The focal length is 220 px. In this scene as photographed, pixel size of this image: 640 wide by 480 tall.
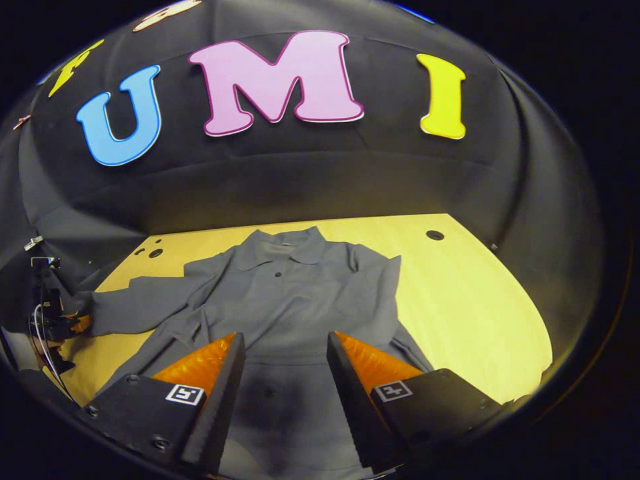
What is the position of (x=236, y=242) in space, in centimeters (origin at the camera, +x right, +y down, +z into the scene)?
(-23.1, 0.7, 55.9)

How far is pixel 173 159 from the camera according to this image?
0.41 meters

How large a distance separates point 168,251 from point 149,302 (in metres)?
0.27

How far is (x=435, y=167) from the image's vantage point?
20.57 inches

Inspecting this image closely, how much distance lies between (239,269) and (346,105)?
48.7 cm

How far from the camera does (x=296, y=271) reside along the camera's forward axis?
1.488 ft

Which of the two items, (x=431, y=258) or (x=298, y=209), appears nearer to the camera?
(x=431, y=258)

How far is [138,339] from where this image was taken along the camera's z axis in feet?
0.82

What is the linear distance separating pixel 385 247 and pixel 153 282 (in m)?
0.57

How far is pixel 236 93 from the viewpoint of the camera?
32.0 centimetres

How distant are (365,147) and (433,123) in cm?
21.5

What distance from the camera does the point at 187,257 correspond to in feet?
1.66

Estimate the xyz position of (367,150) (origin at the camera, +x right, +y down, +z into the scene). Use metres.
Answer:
(0.123, -0.246, 0.474)

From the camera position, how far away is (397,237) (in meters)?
0.56

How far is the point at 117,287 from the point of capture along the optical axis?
1.244 ft

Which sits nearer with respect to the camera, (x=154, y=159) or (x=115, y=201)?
(x=154, y=159)

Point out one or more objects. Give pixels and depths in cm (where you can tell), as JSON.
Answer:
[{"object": "grey collared shirt", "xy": [287, 293], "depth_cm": 39.0}, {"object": "yellow wooden table", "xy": [474, 307]}]

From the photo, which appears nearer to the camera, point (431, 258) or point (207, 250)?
point (431, 258)
